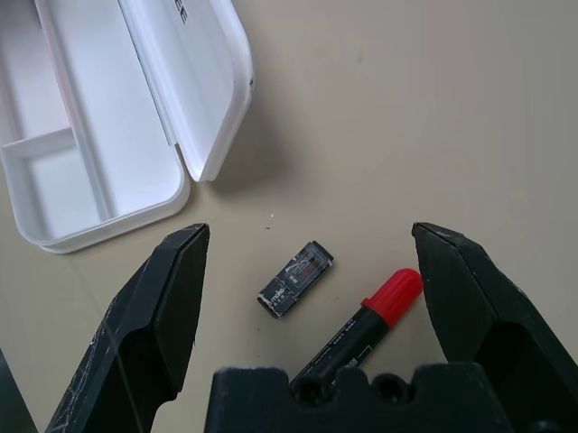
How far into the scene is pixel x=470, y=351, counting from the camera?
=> 8.6 cm
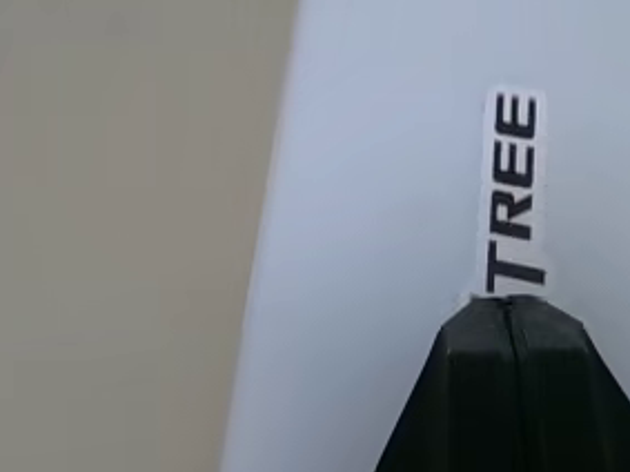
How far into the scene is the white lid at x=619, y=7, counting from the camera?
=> 14.1 cm
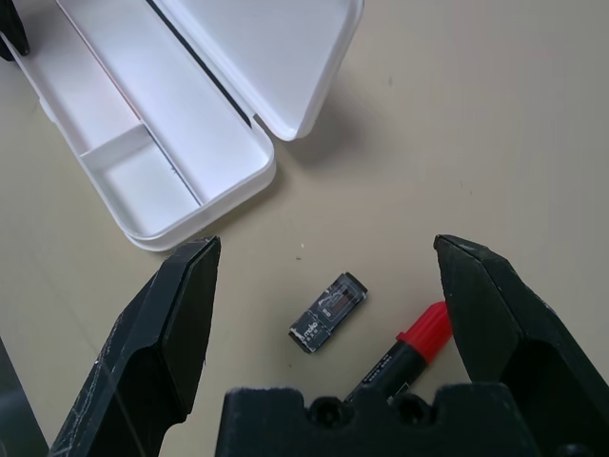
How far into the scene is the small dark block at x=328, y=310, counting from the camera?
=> 19.2 cm
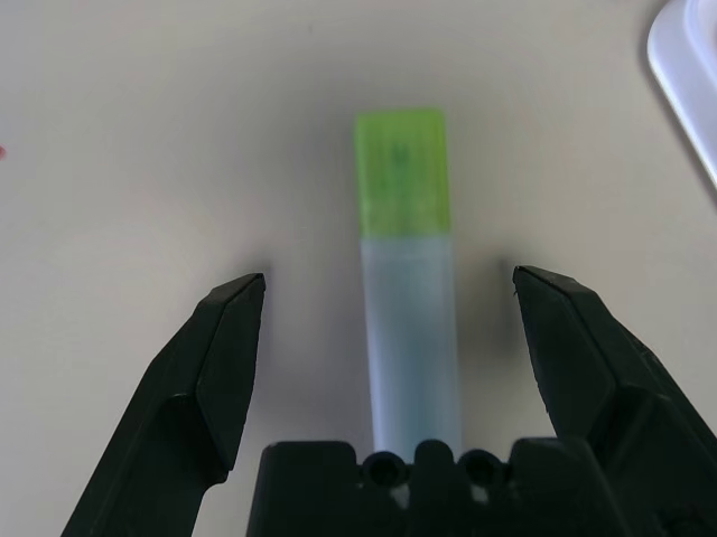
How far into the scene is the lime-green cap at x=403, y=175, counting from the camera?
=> 12.7 cm
